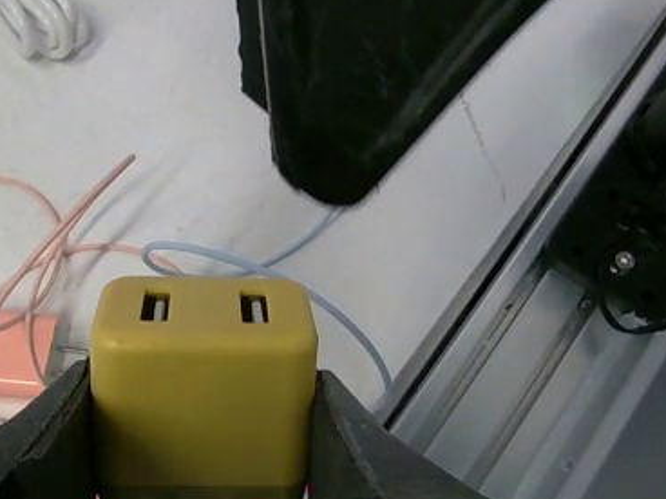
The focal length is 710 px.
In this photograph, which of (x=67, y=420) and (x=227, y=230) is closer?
(x=67, y=420)

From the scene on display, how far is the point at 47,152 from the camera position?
0.387m

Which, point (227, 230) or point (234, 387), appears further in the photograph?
point (227, 230)

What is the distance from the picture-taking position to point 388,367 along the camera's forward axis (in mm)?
358

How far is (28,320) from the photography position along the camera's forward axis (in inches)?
12.54

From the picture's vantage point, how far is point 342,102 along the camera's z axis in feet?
0.301

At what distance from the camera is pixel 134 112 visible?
403 millimetres

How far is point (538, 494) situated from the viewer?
33.7 centimetres

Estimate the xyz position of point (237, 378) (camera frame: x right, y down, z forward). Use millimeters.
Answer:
(-16, 22, 120)

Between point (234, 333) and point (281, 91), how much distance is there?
4.6 centimetres

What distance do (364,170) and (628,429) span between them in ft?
1.014

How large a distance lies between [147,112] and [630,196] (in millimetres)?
266

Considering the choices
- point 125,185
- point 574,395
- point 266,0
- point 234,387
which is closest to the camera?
point 266,0

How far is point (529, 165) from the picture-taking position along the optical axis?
1.360 feet

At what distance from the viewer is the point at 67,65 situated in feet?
1.352

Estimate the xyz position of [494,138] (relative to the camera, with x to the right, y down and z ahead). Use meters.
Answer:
(0.090, -0.062, 0.419)

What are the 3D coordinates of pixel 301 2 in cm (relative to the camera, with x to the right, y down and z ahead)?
(-0.4, -2.9, 8.7)

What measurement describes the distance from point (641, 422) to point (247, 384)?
0.293m

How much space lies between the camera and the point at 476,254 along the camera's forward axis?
38.9cm

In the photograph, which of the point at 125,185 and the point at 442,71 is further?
the point at 125,185

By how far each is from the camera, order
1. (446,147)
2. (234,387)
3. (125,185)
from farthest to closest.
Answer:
(446,147)
(125,185)
(234,387)

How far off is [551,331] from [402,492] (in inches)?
12.09
